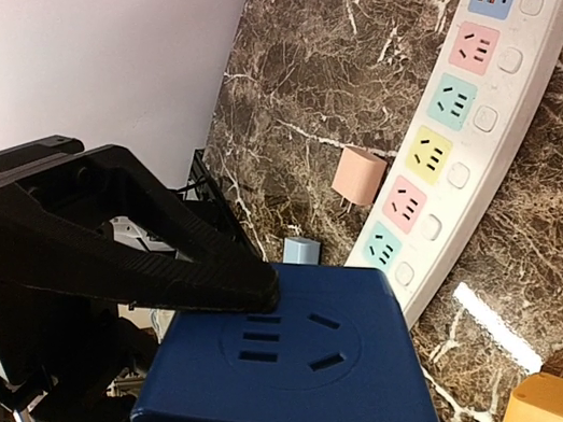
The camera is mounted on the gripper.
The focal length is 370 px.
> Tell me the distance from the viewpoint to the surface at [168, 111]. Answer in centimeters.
That's 72.8 cm.
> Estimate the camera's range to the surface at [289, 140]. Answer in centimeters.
Estimated at 47.0 cm.
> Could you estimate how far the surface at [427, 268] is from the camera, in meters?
0.243 m, roughly.
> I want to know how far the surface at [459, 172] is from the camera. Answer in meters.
Maybe 0.223 m.
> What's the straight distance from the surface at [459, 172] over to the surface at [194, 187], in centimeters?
Somewhere around 58.3 cm.
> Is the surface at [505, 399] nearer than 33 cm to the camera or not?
Yes.
